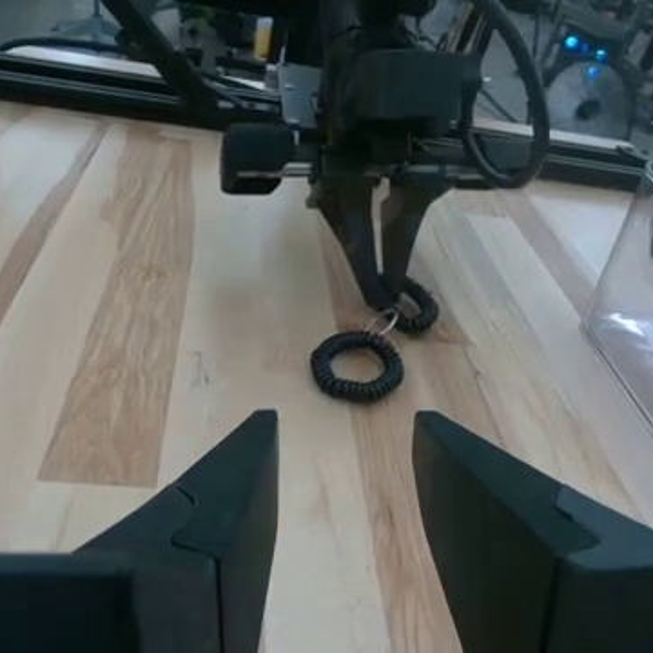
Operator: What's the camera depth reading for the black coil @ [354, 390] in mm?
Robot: Roughly 292 mm.
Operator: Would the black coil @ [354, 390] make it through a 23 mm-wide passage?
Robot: No.
